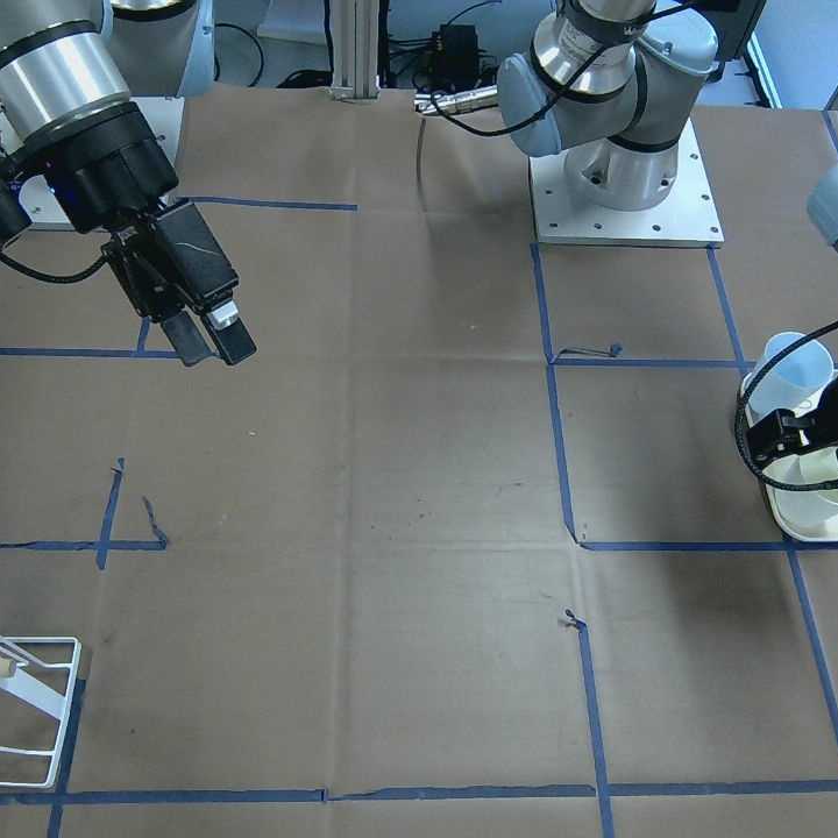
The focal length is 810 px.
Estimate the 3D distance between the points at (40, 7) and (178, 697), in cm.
58.4
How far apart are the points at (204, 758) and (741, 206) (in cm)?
97.9
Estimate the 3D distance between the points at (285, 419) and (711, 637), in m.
0.512
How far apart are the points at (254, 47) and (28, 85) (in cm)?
202.8
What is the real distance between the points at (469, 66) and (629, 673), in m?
1.880
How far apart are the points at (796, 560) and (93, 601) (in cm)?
73.3
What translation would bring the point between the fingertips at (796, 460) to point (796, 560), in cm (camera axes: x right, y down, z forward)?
1.2, 10.8, 2.6
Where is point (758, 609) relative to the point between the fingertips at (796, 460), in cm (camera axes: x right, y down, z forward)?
-4.1, 15.4, -0.4
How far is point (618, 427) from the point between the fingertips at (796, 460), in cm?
19.2
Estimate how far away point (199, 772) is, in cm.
73.9
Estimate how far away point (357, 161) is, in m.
1.141
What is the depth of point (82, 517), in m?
0.858
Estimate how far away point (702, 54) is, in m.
0.923
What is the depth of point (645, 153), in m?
1.036
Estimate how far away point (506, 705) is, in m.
0.779
